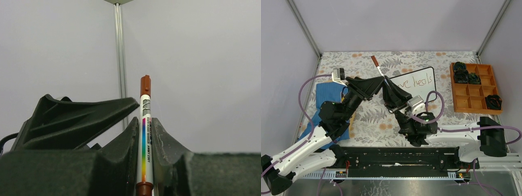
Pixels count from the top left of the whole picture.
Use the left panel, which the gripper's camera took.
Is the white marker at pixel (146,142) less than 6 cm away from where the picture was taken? No
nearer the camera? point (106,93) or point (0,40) Point (0,40)
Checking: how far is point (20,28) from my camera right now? 63.3 cm
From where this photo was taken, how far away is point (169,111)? 79.5 cm
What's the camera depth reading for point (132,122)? 12.9 cm
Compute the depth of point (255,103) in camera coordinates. 58.2 cm
